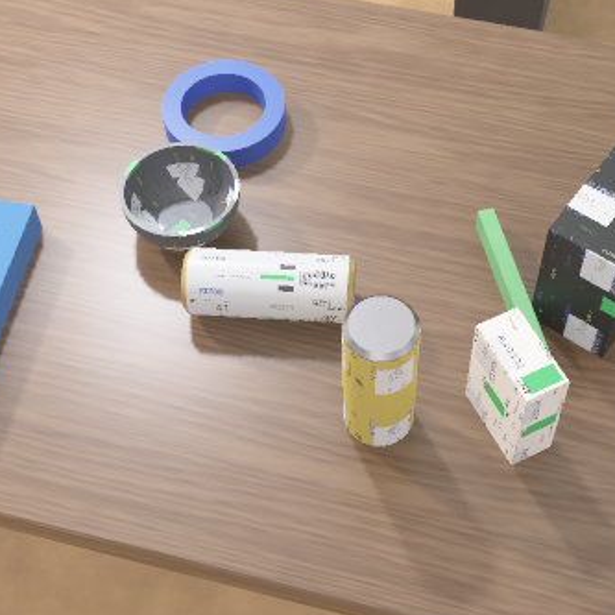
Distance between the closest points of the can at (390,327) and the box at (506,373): 44 millimeters
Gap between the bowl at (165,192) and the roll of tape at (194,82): 16 millimeters
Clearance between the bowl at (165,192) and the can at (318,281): 6 millimeters
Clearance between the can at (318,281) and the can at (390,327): 51 millimeters
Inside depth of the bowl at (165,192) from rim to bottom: 43 millimeters
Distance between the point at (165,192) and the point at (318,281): 185 millimeters
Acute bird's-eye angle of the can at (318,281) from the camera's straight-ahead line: 82°
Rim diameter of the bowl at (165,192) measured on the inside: 91 millimeters
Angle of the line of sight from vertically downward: 33°
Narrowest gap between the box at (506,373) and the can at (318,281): 104 millimeters
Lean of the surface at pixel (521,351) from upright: 90°
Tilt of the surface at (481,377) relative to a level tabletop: 90°
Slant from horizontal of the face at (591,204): 0°
